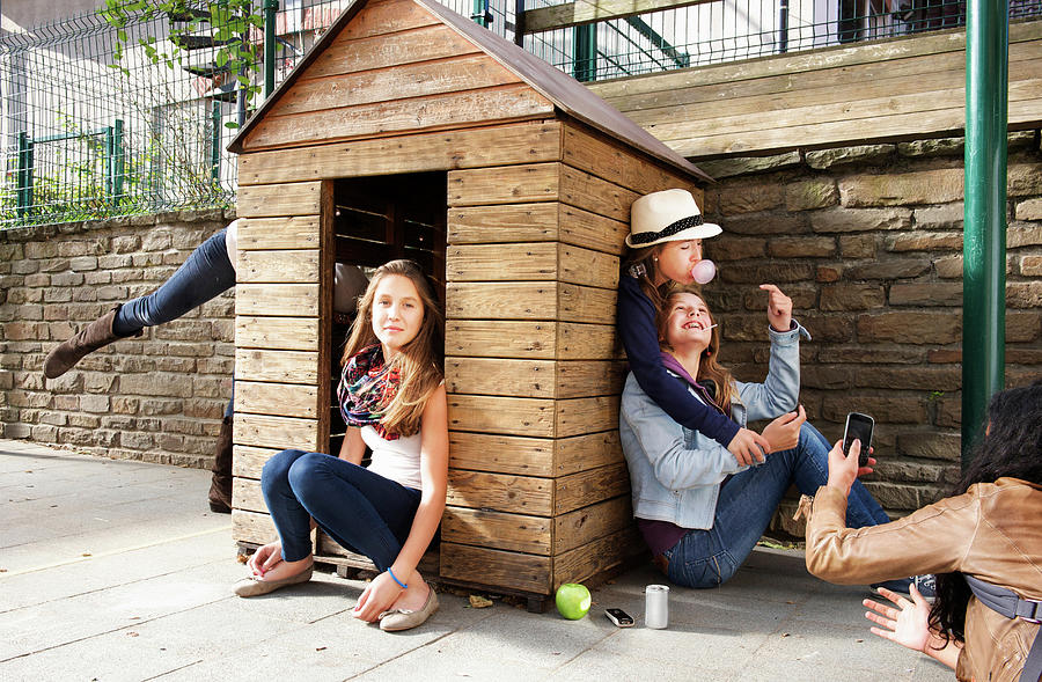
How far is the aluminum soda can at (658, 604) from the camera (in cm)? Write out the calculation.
Opposite edges: (657, 584), (657, 630)
Actual span: about 17.0 cm
Span in the image = 630 - 584 = 46 px
Focal length: about 890 px
Distance = focal length * actual span / span in the image = 890 * 17.0 / 46 = 328.9 cm
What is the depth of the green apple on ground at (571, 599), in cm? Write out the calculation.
Opposite edges: (572, 582), (572, 620)
Actual span: about 14.2 cm
Span in the image = 620 - 582 = 38 px
Distance = focal length * actual span / span in the image = 890 * 14.2 / 38 = 332.6 cm
